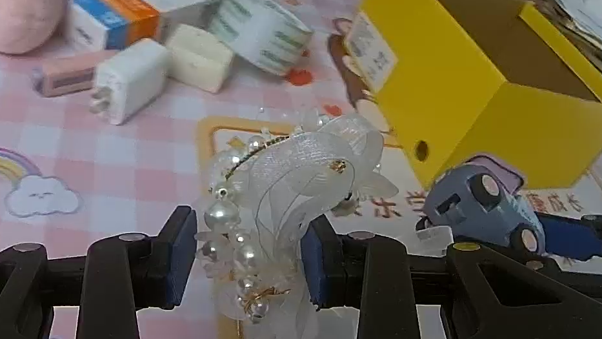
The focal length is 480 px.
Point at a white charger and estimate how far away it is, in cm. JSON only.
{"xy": [130, 82], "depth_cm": 31.3}
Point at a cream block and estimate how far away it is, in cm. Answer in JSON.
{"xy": [198, 57], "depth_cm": 37.6}
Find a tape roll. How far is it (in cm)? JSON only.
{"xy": [262, 34], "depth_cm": 38.7}
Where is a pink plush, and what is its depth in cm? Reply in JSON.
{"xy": [14, 5], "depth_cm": 31.2}
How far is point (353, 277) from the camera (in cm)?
9.6
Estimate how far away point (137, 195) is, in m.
0.290
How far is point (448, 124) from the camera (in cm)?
35.9
